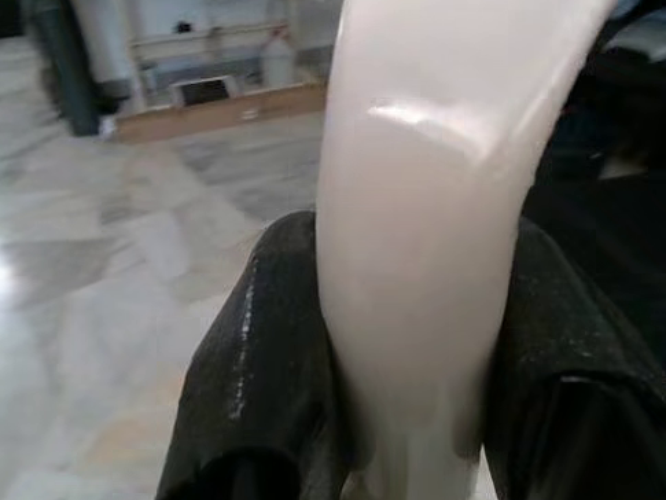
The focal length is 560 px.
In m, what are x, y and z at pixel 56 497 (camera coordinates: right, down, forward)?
(-0.437, 0.392, 0.881)

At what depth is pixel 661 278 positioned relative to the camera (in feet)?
2.920

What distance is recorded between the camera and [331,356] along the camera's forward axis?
0.064 metres

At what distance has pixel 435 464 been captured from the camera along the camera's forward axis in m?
0.070

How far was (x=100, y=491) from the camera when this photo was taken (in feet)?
2.901

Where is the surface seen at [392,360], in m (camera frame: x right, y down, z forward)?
(0.006, 0.012, 0.061)

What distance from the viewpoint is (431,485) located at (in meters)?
0.072

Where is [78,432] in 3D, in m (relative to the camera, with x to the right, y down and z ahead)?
(-0.442, 0.316, 0.967)

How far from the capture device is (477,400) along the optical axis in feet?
0.222

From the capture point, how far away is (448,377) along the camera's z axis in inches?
2.49

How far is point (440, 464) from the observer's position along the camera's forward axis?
7.1cm

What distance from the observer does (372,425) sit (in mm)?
67
